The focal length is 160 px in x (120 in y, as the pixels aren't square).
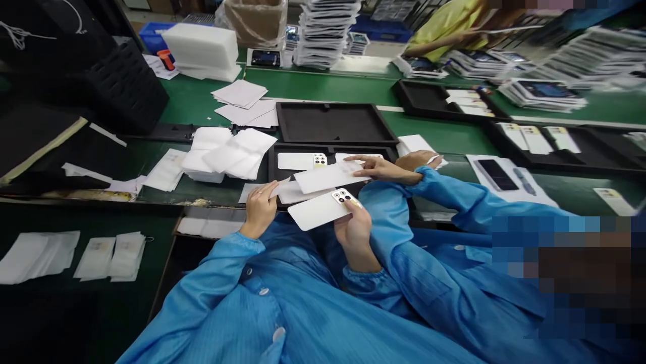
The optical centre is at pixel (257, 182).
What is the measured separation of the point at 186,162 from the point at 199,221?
40.1 cm

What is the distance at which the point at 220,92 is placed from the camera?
700mm

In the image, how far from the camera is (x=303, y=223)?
1.148 ft

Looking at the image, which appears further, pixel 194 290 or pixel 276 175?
pixel 276 175

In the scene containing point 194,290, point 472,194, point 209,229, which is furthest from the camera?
point 209,229

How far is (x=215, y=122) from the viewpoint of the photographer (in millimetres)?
622

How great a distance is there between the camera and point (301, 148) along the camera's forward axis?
1.829 feet

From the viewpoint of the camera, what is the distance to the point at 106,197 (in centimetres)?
49.4

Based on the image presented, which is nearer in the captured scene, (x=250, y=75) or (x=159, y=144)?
(x=159, y=144)

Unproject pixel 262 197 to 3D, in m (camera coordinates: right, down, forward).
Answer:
(0.012, 0.049, 0.392)

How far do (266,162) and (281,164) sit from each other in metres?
0.054

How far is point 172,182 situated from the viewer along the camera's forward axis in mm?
506

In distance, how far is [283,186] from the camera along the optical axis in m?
0.501

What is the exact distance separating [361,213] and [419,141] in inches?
21.87

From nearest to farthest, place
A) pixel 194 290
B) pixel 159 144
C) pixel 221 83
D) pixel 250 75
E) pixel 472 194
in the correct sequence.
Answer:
pixel 194 290, pixel 472 194, pixel 159 144, pixel 221 83, pixel 250 75

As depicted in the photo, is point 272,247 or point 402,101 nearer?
point 272,247

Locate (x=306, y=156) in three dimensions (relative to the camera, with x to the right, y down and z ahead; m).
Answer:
(0.167, -0.117, 0.543)

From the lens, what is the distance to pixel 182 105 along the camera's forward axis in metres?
0.654

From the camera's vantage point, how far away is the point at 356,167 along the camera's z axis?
0.419 meters

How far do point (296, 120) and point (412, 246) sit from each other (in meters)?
0.600

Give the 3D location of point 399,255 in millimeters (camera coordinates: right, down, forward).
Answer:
(297, 202, 331)

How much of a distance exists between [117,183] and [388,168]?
77.6 cm

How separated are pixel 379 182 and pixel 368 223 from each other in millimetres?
215
